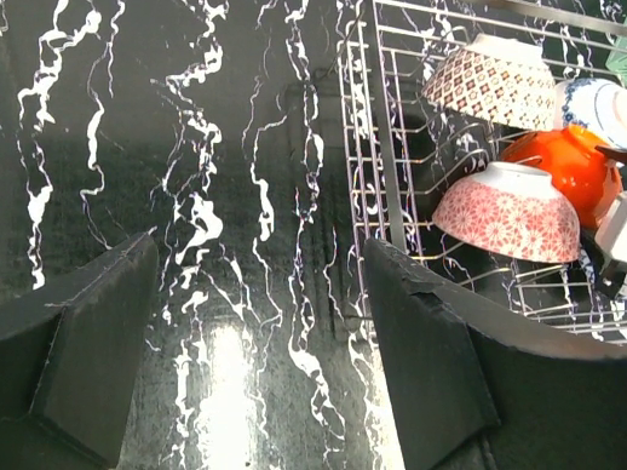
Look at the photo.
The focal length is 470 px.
To grab the pink-red flower-patterned bowl located at x=506, y=211, do I steer left or right? -> right
how far ahead along the gripper direction is the dish rack located at x=407, y=148
Measure in m. -> ~0.258 meters
What's the along-axis gap between the gripper tips and the pink-red flower-patterned bowl located at x=506, y=211 (m)? -> ~0.135 meters
What lateral correction lines the TCP up with the dish rack located at x=407, y=148 (m)? -> right 0.141 meters
